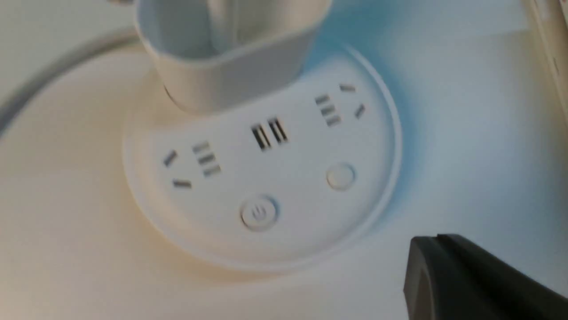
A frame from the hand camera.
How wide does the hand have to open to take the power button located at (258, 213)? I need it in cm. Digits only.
1.6
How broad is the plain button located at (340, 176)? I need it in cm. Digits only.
1.3
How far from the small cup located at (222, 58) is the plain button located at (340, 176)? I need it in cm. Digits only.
8.1
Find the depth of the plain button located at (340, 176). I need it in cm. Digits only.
18.5
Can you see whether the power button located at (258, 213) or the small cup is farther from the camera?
power button
